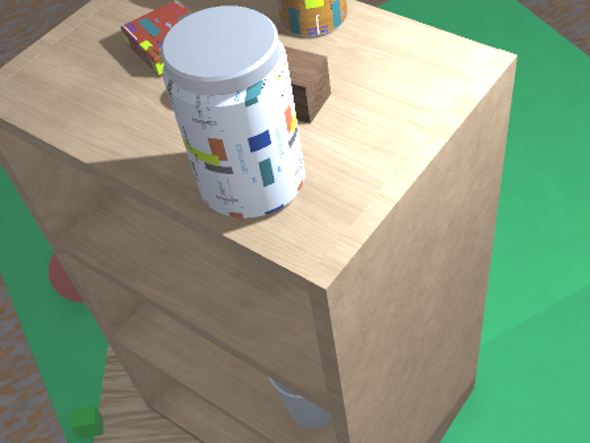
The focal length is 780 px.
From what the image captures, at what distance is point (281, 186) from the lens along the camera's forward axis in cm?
59.0

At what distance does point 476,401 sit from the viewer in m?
1.157

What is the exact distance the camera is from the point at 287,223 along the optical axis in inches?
23.70

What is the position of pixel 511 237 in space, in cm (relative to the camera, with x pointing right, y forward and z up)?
(37.7, 134.5, -2.8)

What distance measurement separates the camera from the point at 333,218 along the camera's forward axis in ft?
1.968

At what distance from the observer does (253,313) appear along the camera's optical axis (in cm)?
79.8

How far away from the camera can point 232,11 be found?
1.799 ft

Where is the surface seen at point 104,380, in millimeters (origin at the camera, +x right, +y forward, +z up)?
(-303, 1261, -254)

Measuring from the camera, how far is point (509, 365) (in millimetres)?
1188

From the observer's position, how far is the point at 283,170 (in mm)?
581

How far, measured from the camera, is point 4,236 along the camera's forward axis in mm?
1489

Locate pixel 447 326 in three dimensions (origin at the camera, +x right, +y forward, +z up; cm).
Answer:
(17.3, 88.2, -11.9)

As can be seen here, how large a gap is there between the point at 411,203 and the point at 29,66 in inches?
15.41
